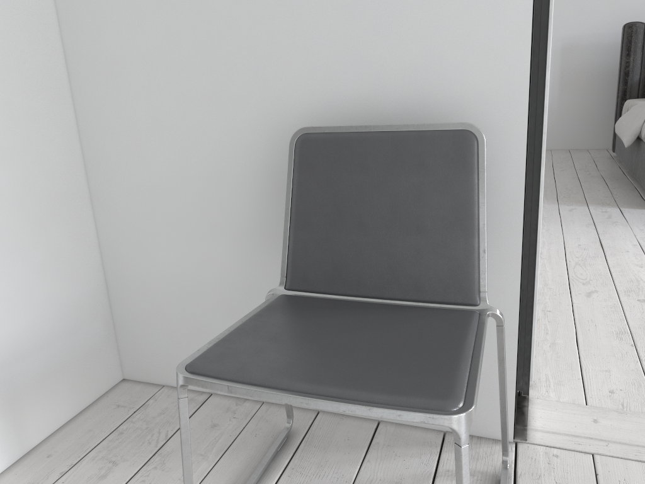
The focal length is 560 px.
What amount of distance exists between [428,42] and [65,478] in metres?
1.33

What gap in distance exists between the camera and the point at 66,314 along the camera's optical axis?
157 cm

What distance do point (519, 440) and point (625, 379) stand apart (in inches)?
18.3

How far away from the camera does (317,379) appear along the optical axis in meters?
0.86

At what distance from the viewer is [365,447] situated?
1.41 metres

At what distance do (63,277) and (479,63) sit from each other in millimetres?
1214

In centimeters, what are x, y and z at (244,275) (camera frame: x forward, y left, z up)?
(153, 21, -10)

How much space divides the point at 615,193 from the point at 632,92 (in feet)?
5.57

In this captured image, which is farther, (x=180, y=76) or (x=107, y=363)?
(x=107, y=363)

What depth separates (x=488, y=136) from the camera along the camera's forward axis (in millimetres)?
1203

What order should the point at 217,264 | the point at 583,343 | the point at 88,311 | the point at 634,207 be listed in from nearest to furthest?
the point at 217,264, the point at 88,311, the point at 583,343, the point at 634,207

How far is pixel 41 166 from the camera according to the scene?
4.82 feet

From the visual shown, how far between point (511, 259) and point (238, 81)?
0.77m

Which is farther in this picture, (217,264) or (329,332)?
(217,264)

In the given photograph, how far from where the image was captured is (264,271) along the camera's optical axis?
1502 mm

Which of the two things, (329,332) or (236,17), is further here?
(236,17)

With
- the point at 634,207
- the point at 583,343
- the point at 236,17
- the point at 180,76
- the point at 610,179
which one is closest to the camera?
the point at 236,17

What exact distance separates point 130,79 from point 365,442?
1125 mm

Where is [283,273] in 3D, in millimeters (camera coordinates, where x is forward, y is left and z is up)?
(1266, 88, -75)

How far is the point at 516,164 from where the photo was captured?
3.94 ft

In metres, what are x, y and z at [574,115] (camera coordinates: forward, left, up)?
(5.62, -2.53, 1.26)

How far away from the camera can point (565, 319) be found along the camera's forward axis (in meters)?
2.03

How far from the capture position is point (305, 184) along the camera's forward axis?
4.03ft
